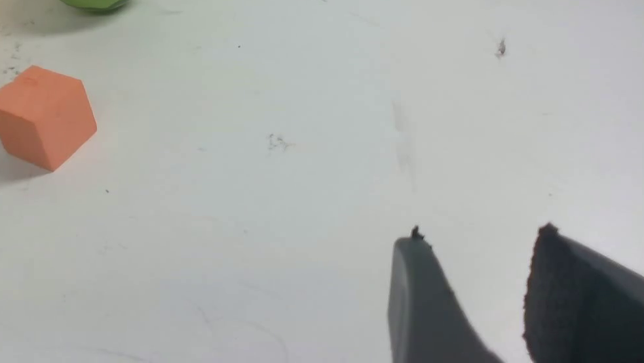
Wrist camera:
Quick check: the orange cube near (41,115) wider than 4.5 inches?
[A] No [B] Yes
A
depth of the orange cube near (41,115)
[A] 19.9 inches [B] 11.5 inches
B
